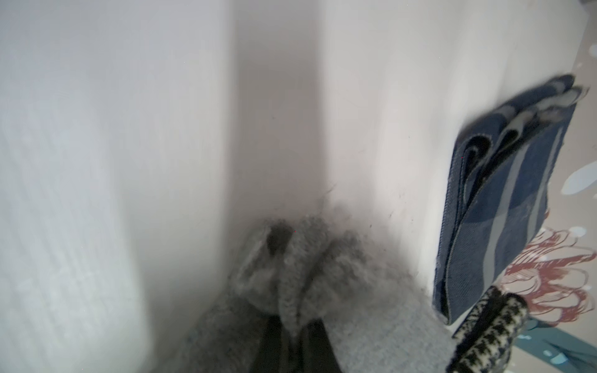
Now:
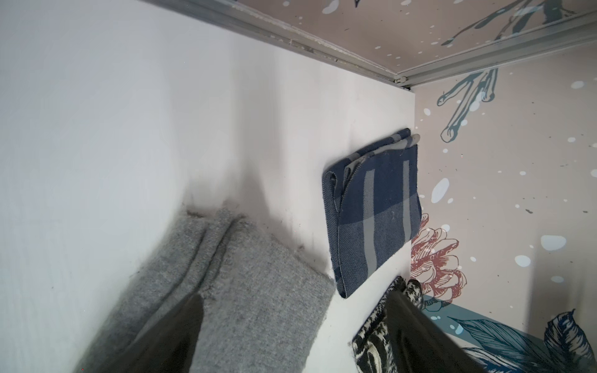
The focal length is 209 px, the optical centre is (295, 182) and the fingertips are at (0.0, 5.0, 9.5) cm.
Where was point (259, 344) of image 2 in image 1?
out of view
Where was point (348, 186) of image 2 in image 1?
[498, 163]
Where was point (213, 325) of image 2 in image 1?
out of view
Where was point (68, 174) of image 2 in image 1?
out of view
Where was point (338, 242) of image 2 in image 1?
[453, 247]
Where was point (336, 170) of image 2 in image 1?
[495, 134]
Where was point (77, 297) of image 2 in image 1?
out of view
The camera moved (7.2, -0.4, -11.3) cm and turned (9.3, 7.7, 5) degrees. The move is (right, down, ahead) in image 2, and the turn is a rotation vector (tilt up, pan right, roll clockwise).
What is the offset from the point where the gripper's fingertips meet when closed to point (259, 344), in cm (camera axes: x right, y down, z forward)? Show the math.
In image 1: out of view, so can't triangulate
Estimated depth: about 20.8 cm
Right of the camera: about -3.5 cm
Down from the camera: about 15.1 cm
From the fingertips = (right, down, depth) - fingertips = (-3.5, 15.1, 20.8) - (0.0, 5.0, 9.5) = (-3.5, 10.1, 11.3) cm
Would the fingertips close on that exact spot? no
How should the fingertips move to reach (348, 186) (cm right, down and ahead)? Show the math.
In image 1: (498, 163)
Lens distortion: small
With the camera's turn undone = (498, 163) rotated by (-9.3, -7.7, -5) degrees = (448, 183)
Disparity in x = 448 - 348 = 100 px
Pixels from centre = 448 - 295 = 153 px
Depth = (focal length * move right - pixels from centre * move ahead) / disparity = (209 * 7.2 - 153 * (-11.3)) / 100 = (1504.8 - (-1728.9)) / 100 = 3233.7 / 100 = 32.3 cm
Right of the camera = (x - centre x) * depth / focal length = (348 - 295) * 32.3 / 209 = 8.2 cm
Down from the camera = (y - centre y) * depth / focal length = (186 - 182) * 32.3 / 209 = 0.6 cm
From the fingertips = (right, down, depth) - fingertips = (8.2, 0.6, 32.3) - (0.0, 5.0, 9.5) = (8.2, -4.4, 22.8) cm
Would the fingertips close on that exact spot? no
